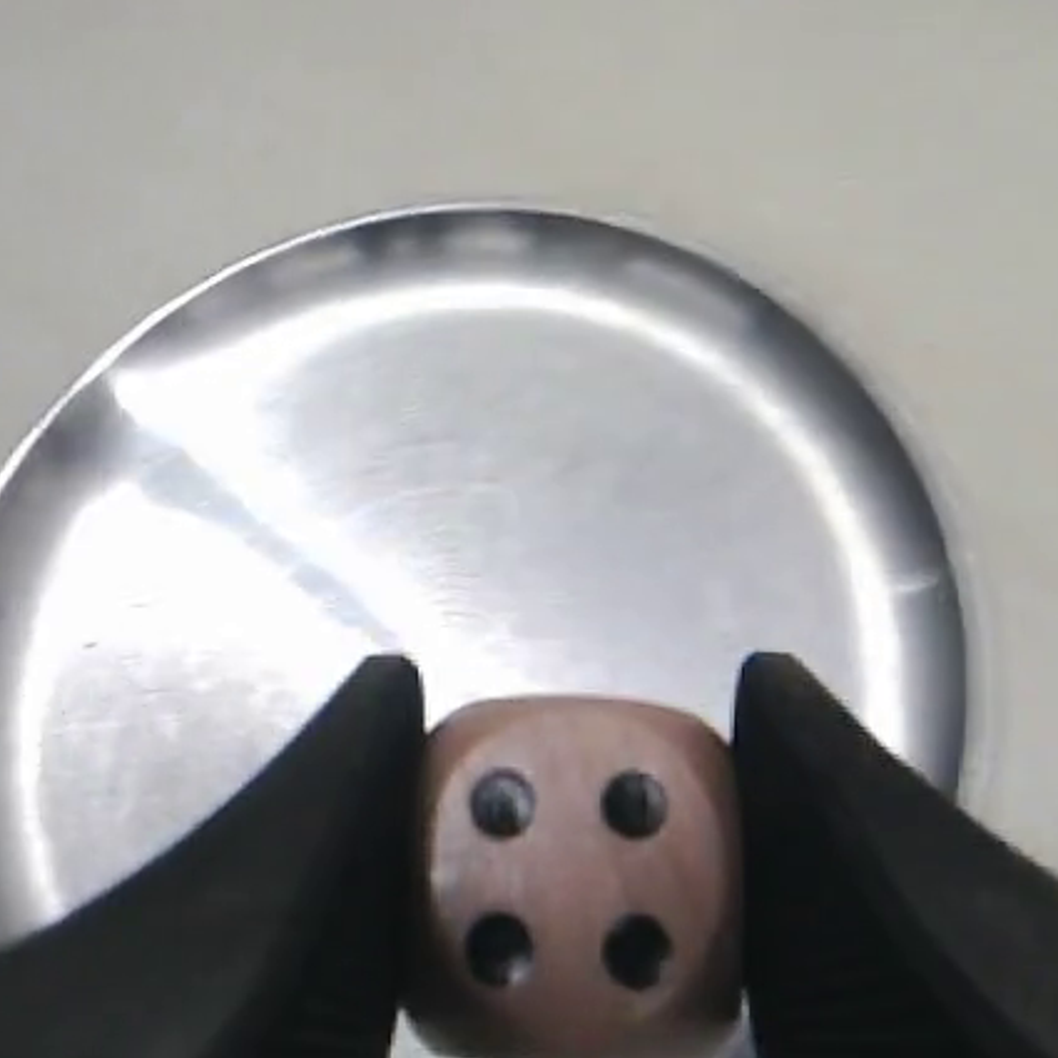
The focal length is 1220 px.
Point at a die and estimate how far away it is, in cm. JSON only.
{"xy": [576, 882], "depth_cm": 9.2}
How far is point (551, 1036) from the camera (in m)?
0.091
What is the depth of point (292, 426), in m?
0.330
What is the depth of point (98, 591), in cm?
31.5
